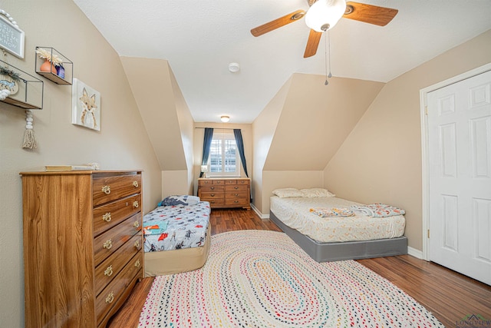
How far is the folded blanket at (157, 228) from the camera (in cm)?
194.3
